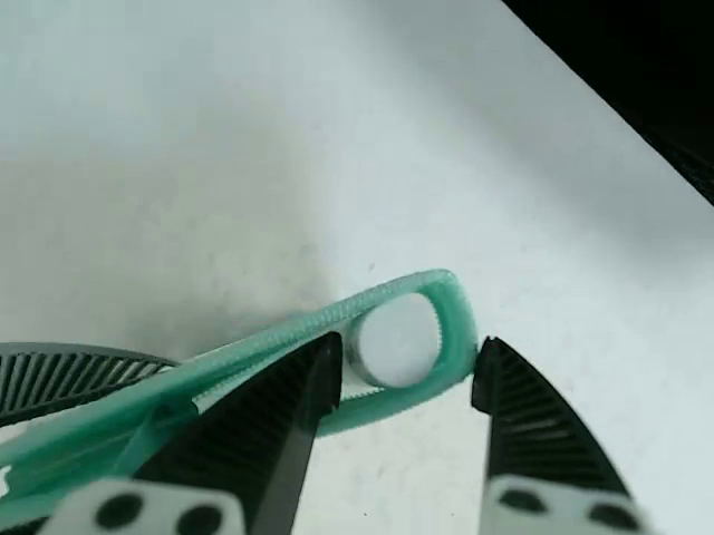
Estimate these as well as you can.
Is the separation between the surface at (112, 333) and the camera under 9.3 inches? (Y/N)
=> N
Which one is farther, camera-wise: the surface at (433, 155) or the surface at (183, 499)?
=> the surface at (433, 155)
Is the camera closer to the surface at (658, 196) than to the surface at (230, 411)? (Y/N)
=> N
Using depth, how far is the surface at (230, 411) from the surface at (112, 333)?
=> 9.4 inches
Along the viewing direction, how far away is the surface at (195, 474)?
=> 3.3 inches
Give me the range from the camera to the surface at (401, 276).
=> 13.5 inches
